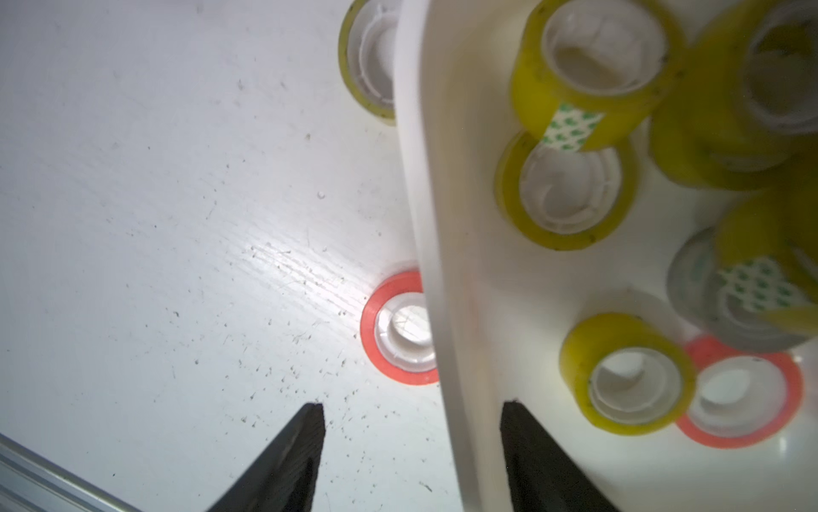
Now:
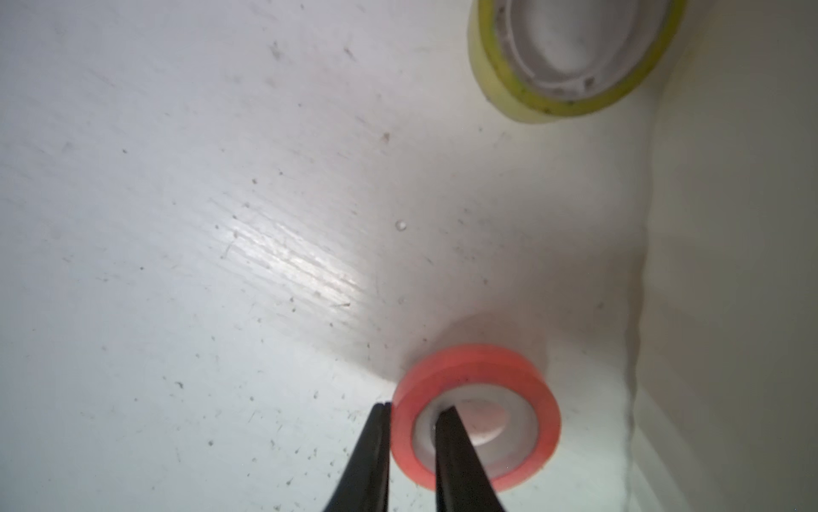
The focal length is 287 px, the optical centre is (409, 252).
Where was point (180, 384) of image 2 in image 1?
[177, 313]
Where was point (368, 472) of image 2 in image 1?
on the gripper
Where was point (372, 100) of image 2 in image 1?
[298, 113]
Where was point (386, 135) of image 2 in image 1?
[308, 135]
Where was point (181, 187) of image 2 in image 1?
[182, 170]
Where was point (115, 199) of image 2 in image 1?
[141, 178]
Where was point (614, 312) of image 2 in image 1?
[471, 258]
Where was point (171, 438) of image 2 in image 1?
[169, 358]
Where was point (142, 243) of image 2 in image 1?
[156, 208]
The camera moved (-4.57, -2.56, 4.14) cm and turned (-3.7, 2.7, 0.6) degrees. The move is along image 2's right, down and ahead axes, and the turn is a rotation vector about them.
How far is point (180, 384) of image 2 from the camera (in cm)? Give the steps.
In image 1: (177, 313)
Lens distortion: small, but non-square pixels can throw off triangulation
Estimated depth ~ 11.3 cm
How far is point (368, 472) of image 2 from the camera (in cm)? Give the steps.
In image 1: it moves with the camera, so can't triangulate
Estimated depth ~ 6.5 cm
